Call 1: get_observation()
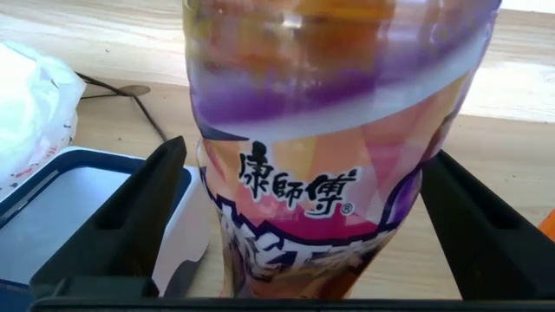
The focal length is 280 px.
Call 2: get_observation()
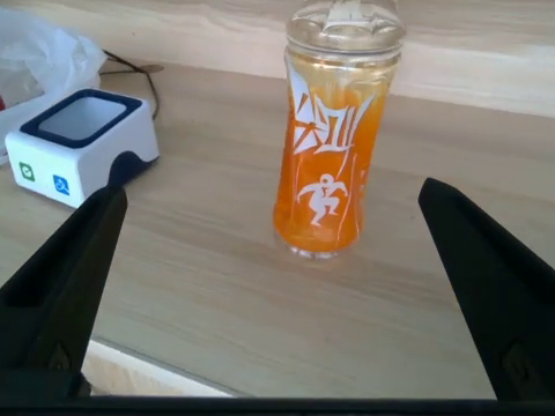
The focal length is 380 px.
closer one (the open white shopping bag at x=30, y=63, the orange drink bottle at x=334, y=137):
the orange drink bottle
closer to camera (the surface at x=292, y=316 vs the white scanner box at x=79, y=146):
the surface at x=292, y=316
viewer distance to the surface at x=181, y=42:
658 millimeters
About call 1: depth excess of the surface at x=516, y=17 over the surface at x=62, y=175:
196 millimeters
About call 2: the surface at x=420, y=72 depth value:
565 millimeters
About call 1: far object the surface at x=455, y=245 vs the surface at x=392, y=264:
the surface at x=392, y=264
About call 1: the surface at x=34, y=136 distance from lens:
233 millimeters
